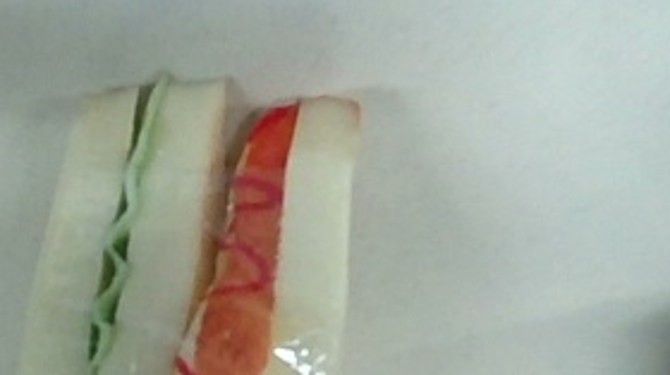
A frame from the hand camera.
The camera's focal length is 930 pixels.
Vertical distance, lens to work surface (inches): 6.9
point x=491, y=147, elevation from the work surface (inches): 0.0
